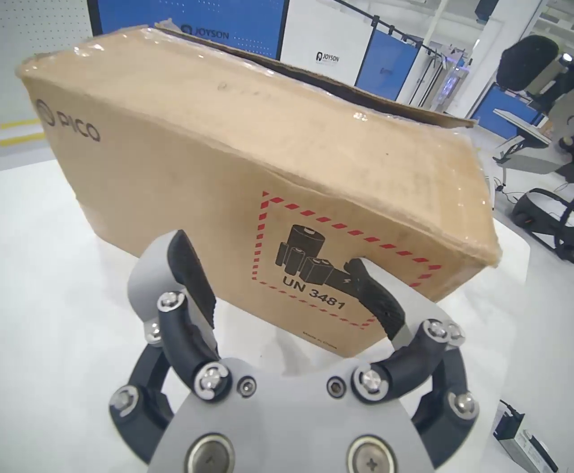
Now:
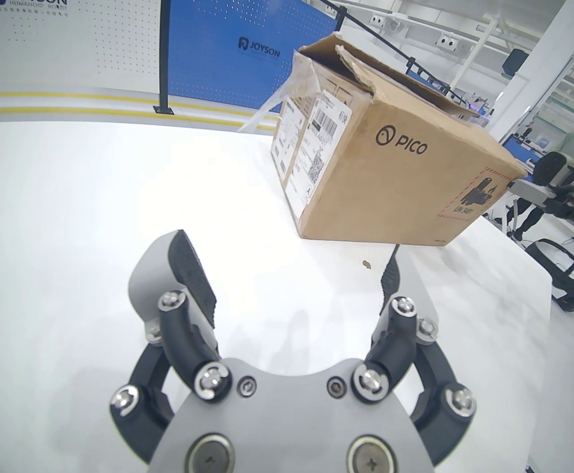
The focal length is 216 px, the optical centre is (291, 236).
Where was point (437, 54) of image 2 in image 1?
[407, 9]
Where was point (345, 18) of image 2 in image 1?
out of view
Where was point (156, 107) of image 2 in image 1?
hidden
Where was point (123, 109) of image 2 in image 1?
hidden
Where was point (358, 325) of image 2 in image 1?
hidden
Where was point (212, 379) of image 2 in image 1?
on the gripper
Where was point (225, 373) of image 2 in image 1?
on the gripper
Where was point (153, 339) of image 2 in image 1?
on the gripper
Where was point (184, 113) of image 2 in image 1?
hidden
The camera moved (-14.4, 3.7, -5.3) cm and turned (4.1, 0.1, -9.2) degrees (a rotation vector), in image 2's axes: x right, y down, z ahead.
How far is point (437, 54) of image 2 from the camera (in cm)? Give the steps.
Match in image 1: (407, 9)
Lens distortion: too large to triangulate
Depth ~ 436.3 cm
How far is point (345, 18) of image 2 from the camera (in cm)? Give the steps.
Match in image 1: out of view, so can't triangulate
Depth ~ 194.3 cm
